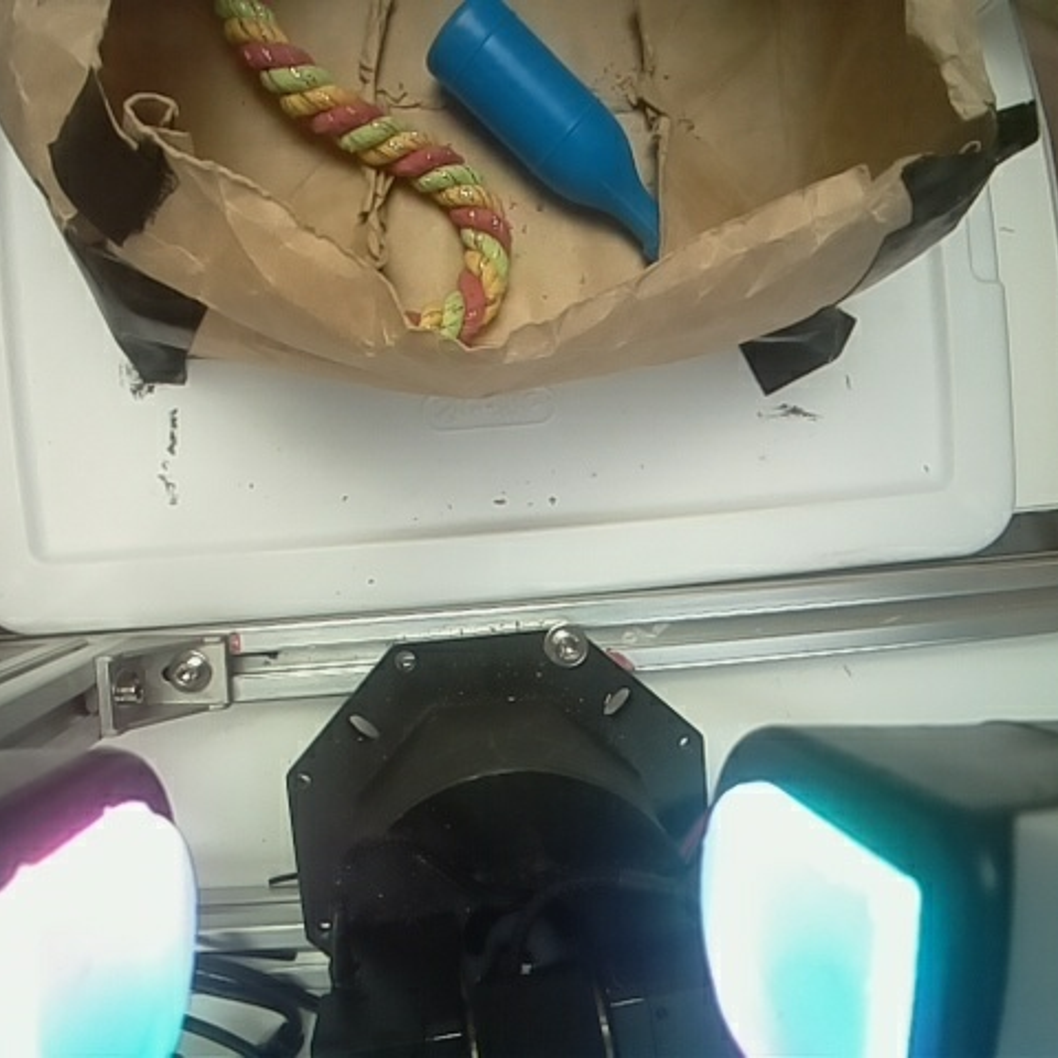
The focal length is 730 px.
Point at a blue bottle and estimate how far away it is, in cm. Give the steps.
Pixel: (488, 60)
Endpoints: (527, 163), (594, 96)
Size in the image = √((594 − 527)² + (163 − 96)²) = 95 px
True size ≈ 3.2 cm
Distance = focal length × true size / size in the image = 730 × 3.2 / 95 = 24.6 cm
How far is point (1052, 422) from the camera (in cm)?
27.1
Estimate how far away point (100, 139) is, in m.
0.149
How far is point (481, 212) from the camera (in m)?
0.268
